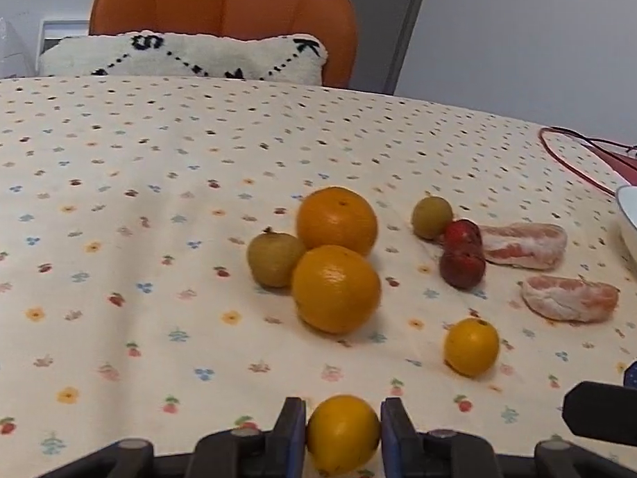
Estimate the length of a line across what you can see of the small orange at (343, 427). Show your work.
Actual span ≈ 2.3 cm
Endpoints: (343, 394), (343, 475)
Apparent span = 475 - 394 = 81 px
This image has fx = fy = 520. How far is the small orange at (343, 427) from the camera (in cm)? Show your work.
Distance = focal length * actual span / apparent span = 520 * 2.3 / 81 = 14.8 cm
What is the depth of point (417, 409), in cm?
19.8
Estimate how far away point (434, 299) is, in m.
0.27
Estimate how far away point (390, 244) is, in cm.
29.7
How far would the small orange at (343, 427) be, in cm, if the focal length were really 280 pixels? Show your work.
Distance = focal length * actual span / apparent span = 280 * 2.3 / 81 = 8.0 cm
